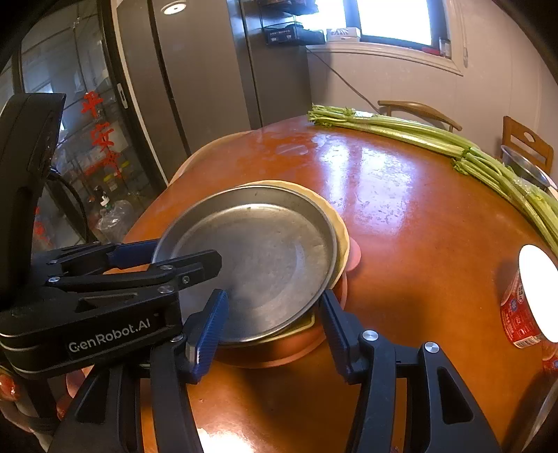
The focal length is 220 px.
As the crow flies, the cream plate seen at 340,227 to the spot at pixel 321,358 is ten centimetres.
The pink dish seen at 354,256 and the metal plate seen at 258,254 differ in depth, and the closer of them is the metal plate.
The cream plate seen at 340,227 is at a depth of fifteen centimetres.
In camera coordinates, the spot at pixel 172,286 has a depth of eight centimetres.
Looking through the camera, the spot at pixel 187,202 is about twenty-nine centimetres away.
